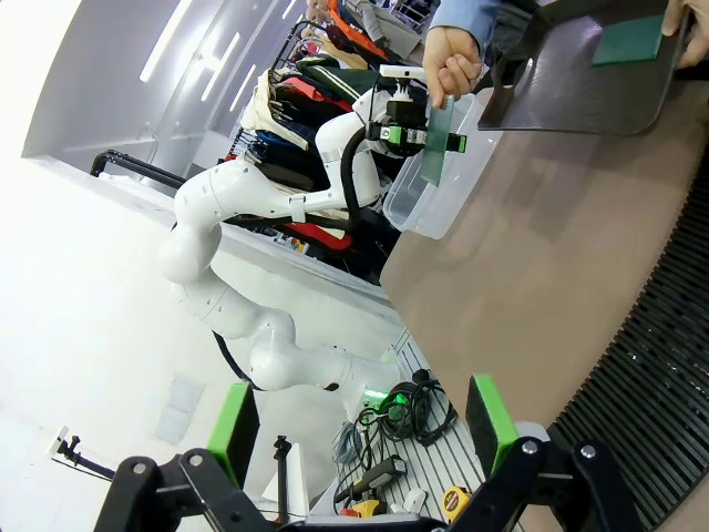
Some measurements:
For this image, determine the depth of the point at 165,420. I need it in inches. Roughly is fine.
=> 86 in
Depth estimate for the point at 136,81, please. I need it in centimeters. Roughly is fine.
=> 255 cm
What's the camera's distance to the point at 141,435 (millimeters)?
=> 2201 mm
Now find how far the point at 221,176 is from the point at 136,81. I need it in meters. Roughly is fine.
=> 2.73 m
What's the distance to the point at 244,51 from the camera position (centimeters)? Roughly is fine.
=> 518 cm
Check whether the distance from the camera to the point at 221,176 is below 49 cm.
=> no
